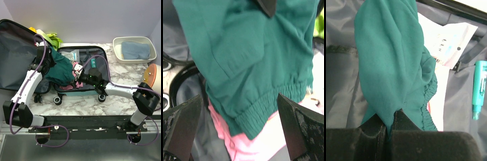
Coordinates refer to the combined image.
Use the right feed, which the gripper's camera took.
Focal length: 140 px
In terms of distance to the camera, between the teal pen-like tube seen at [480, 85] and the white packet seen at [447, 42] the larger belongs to the teal pen-like tube.
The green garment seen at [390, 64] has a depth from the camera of 4.1 inches.
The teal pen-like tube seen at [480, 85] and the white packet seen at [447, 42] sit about 7.3 inches from each other.
